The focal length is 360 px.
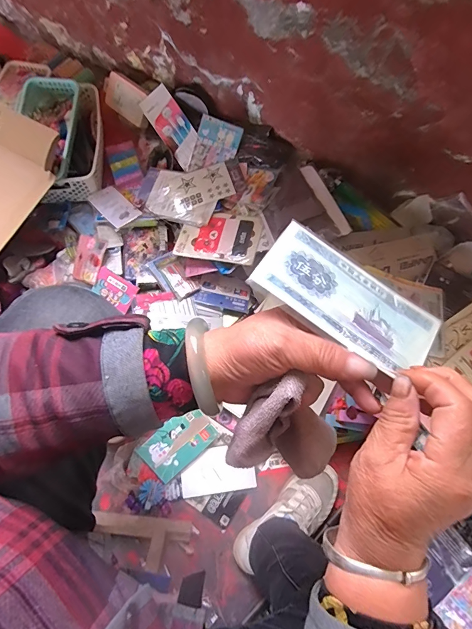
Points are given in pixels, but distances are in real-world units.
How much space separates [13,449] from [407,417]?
26.5 cm

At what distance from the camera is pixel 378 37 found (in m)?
0.563

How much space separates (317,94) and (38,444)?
754 mm

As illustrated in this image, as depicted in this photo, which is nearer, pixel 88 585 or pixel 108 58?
pixel 88 585

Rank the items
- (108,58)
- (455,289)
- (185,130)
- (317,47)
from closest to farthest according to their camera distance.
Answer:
(317,47)
(455,289)
(185,130)
(108,58)

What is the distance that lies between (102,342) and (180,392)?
6.8cm

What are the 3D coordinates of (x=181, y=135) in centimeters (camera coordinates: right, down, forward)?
(-12.9, -42.2, 84.6)

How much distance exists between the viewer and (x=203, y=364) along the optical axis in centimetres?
25.1

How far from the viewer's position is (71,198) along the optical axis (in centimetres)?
86.3

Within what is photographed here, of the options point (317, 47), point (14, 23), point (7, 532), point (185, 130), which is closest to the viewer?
point (7, 532)

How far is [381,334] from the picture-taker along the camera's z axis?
252mm

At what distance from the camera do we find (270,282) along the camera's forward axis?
24.3 cm

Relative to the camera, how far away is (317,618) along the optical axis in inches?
8.94

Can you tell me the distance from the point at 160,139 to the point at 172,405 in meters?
0.786

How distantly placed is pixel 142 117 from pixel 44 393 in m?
0.843

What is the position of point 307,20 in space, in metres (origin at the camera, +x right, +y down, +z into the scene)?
(0.119, -0.492, 0.602)

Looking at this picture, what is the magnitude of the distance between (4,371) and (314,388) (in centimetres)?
22.1

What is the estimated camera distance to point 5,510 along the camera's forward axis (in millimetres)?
250

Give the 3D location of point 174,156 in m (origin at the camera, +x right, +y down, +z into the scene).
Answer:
(-0.147, -0.375, 0.853)

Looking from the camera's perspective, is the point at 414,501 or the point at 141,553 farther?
the point at 141,553

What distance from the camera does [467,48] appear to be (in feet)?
1.668

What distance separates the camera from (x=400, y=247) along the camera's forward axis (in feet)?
2.395

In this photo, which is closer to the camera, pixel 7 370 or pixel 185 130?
pixel 7 370
